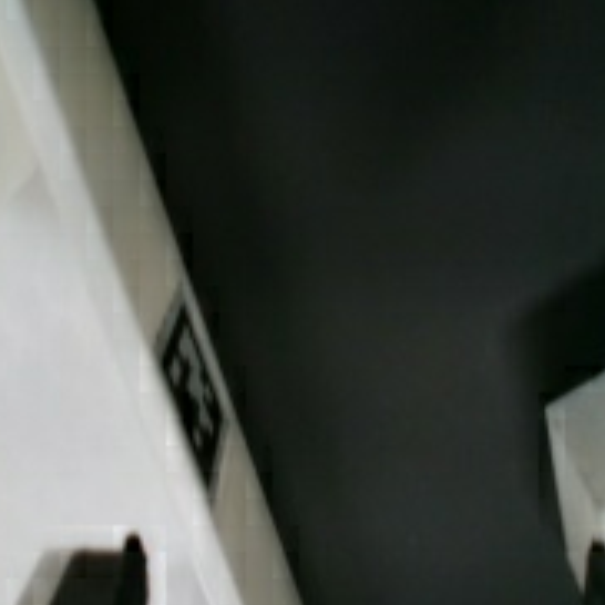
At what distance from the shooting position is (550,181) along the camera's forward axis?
0.130 metres

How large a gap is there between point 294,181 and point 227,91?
0.77 inches

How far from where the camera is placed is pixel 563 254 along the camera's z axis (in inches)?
5.26

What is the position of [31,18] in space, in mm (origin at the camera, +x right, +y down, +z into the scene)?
(-47, -28, 94)

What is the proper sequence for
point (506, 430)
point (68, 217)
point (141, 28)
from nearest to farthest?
point (68, 217), point (141, 28), point (506, 430)

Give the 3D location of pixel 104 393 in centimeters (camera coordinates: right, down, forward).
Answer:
(-5.1, 1.3, 14.0)

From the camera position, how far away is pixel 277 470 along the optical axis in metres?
0.145

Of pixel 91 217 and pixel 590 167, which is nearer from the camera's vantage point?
pixel 91 217

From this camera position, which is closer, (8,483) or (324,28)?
(324,28)

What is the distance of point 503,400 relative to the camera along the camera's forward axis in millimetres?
142

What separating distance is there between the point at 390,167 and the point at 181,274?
5.3cm

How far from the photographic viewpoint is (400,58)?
0.124 meters

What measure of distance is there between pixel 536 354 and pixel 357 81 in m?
0.064

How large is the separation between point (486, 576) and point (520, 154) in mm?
71

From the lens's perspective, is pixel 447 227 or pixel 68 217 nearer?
pixel 68 217

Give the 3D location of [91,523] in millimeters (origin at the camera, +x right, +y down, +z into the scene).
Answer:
(-57, 34, 146)

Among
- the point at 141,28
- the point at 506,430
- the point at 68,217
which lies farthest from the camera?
the point at 506,430

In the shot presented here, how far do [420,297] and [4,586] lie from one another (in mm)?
123

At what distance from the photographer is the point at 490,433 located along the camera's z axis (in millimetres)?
144

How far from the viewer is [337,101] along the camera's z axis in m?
0.126

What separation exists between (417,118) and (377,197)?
15mm

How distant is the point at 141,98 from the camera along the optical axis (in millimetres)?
125

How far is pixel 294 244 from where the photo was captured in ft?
0.435
